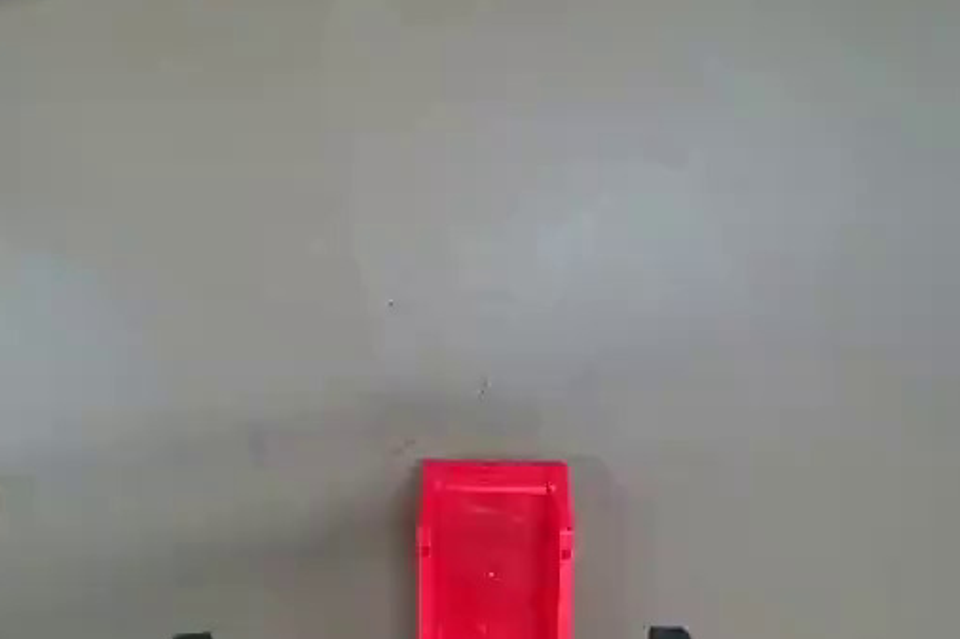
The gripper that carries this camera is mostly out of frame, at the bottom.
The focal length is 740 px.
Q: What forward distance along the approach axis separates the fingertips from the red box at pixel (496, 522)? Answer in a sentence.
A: Depth-wise, along the approach, the red box lies in front of the fingers by 0.418 m.
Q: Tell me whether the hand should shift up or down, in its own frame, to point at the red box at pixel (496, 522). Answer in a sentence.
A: For pointing at the red box at pixel (496, 522), the required vertical shift in the gripper frame is down.
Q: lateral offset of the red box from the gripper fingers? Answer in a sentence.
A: The arm's lateral step to align the jaws with the red box is 0.021 m right.
